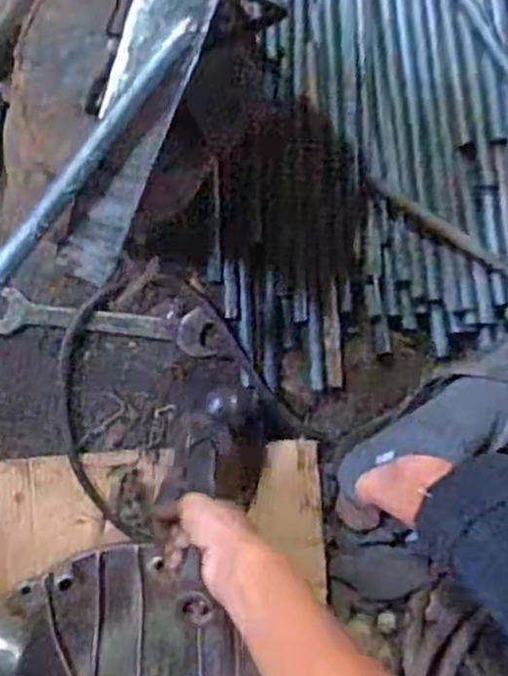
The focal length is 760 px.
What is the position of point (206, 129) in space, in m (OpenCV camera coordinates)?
(-0.051, -0.206, 0.771)

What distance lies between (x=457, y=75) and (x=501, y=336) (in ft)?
0.864

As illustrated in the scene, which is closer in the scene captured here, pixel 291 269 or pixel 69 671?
pixel 69 671

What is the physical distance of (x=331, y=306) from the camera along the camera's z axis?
31.18 inches

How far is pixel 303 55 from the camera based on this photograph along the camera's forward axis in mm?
778

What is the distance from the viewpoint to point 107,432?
771mm

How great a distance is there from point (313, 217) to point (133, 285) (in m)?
0.191

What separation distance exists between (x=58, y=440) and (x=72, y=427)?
0.019m

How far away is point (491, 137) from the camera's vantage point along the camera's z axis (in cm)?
80.0

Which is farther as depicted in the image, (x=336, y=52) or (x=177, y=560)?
(x=336, y=52)

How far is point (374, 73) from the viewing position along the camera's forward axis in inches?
30.91

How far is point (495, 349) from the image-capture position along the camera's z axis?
2.759 ft

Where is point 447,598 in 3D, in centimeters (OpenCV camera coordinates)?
(19.9, 27.8, 84.9)

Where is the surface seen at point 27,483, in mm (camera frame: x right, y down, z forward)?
(-229, 148, 740)

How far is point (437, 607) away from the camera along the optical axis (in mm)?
849

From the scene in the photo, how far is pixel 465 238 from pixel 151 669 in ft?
1.668

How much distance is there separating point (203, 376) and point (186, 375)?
0.017m

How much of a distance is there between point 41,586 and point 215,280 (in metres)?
0.354

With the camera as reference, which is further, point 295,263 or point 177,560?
point 295,263

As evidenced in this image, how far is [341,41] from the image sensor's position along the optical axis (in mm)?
775

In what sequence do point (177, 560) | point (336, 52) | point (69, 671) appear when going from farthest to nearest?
point (336, 52) → point (69, 671) → point (177, 560)

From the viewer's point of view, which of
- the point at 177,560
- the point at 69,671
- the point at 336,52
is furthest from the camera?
the point at 336,52

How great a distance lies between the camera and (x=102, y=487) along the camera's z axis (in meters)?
0.764
